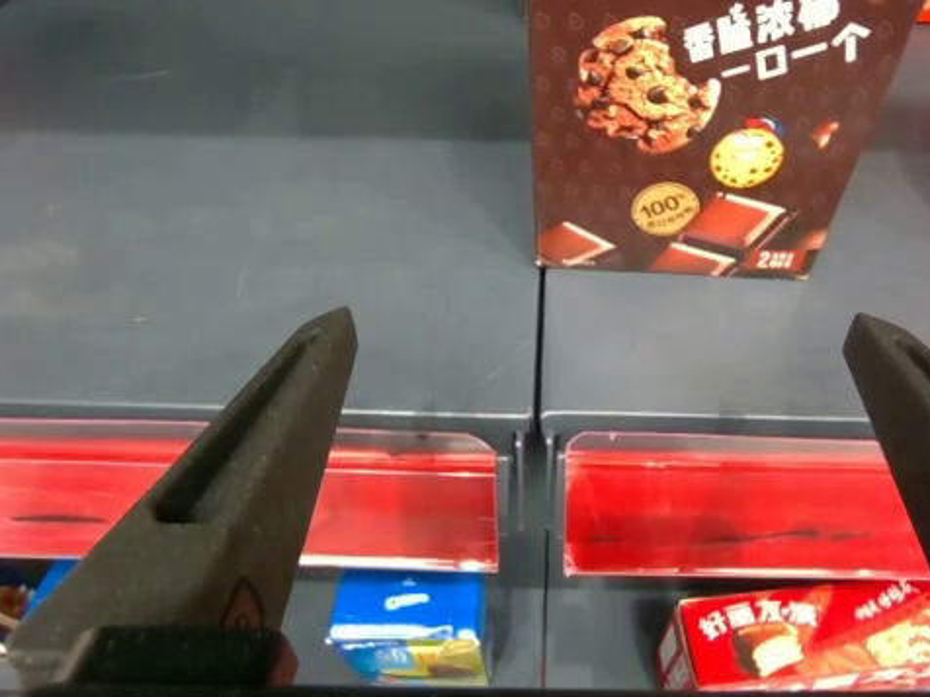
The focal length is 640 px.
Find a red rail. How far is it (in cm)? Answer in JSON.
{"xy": [719, 508], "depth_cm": 17.9}
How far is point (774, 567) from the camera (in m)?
0.189
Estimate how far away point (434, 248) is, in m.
0.226
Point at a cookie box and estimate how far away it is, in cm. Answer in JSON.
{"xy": [719, 127], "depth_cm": 17.7}
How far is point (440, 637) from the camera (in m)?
0.422
